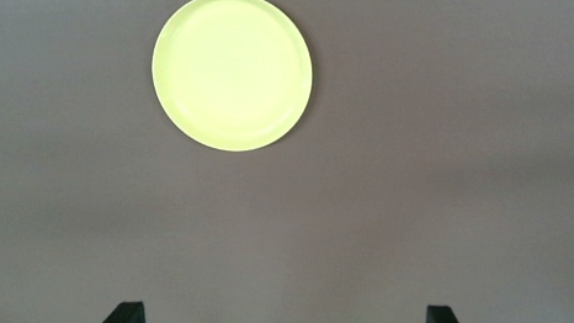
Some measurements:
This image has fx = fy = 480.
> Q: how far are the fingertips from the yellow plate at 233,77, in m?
Around 0.438 metres to the yellow plate at 233,77.
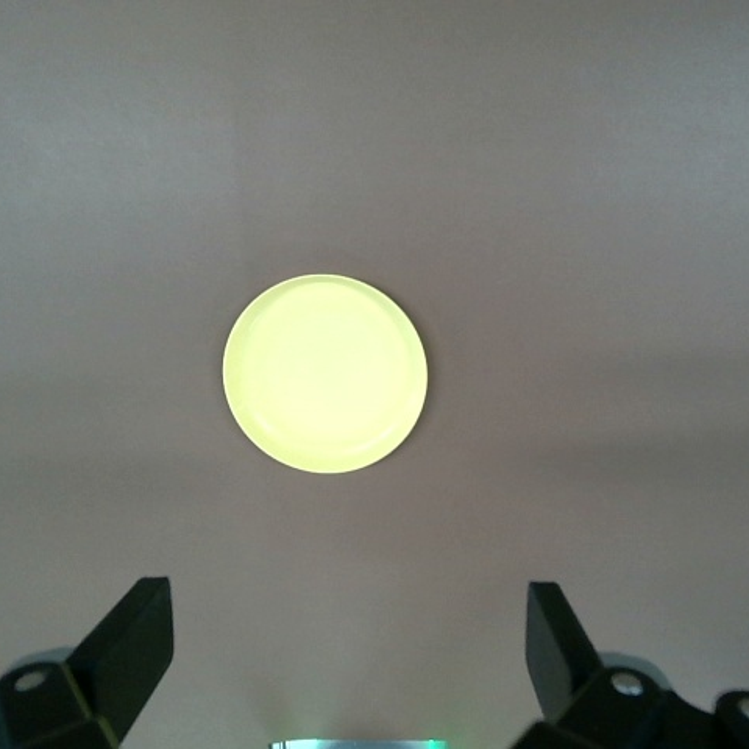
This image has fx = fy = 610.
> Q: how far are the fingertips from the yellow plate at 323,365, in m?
Around 0.405 metres to the yellow plate at 323,365.
